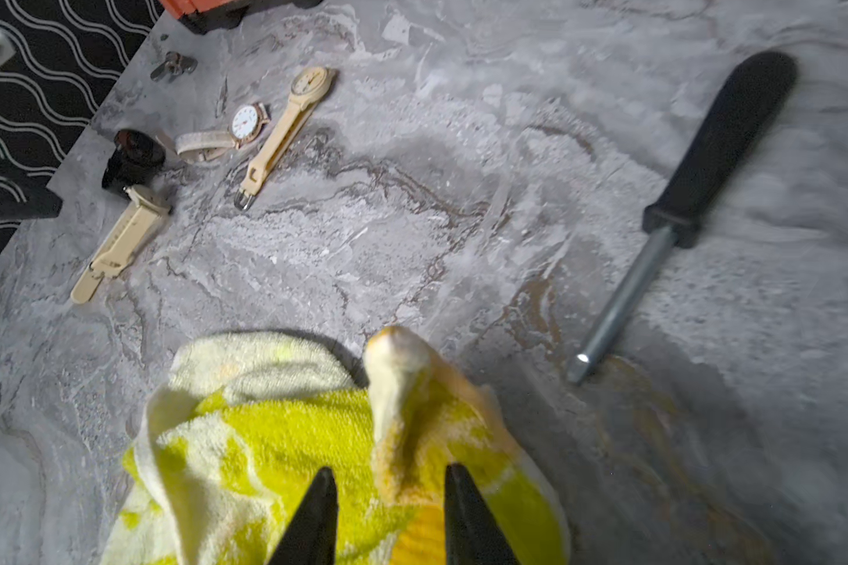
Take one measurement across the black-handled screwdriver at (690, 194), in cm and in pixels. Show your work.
Actual size ≈ 13.9 cm
Edges: (574, 382), (780, 51)
Size in the image = sqrt((780 - 574)^2 + (382 - 51)^2) = 390 px
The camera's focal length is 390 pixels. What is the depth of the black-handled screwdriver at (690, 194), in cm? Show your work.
Depth = focal length * actual size / size in the image = 390 * 13.9 / 390 = 13.9 cm
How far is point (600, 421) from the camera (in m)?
0.141
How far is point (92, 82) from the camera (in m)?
0.581
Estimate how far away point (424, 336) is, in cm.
18.6
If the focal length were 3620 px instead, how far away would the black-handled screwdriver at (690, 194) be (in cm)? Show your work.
Depth = focal length * actual size / size in the image = 3620 * 13.9 / 390 = 129.0 cm
